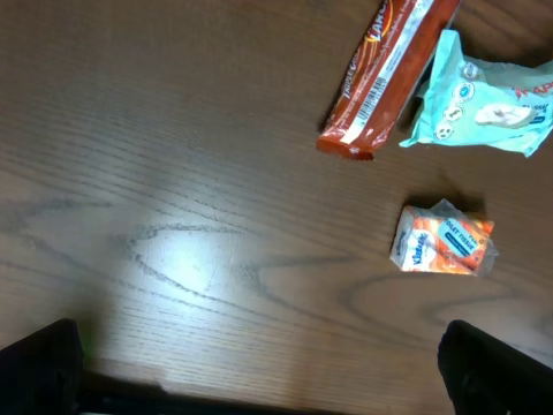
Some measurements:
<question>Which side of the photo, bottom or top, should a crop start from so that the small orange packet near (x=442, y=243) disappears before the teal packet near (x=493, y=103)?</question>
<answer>bottom</answer>
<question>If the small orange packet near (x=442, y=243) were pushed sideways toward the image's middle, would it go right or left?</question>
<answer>left</answer>
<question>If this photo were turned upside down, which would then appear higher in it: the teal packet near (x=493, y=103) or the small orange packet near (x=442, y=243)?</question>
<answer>the small orange packet</answer>
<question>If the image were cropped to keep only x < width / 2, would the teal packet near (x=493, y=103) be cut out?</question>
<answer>yes</answer>
